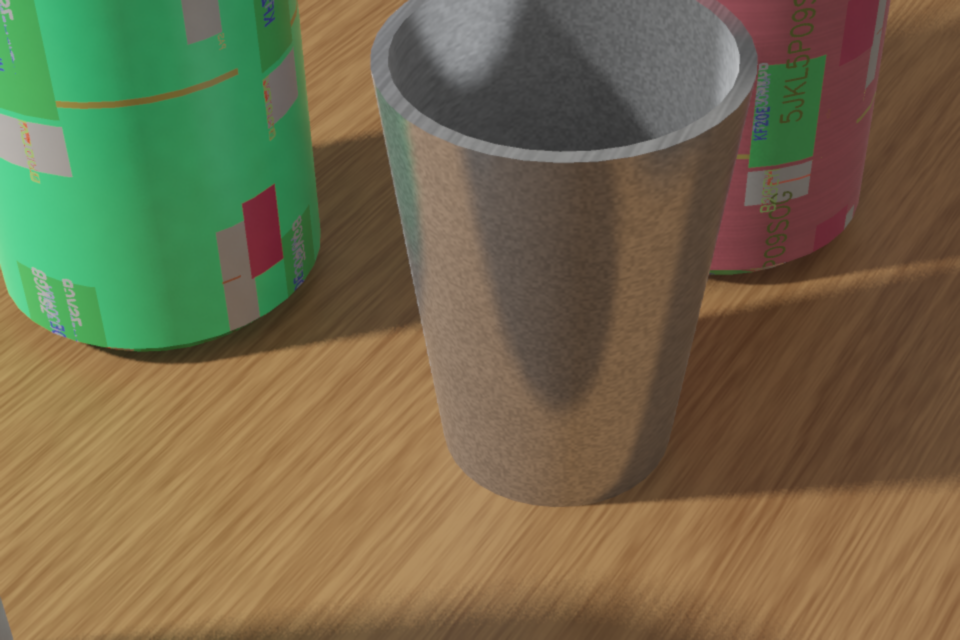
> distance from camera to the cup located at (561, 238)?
269 mm
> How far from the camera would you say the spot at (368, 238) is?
388 mm
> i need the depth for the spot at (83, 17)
299 mm
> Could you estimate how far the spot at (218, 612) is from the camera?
302 mm
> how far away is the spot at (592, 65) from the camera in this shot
315 mm
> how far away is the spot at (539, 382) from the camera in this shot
295 mm
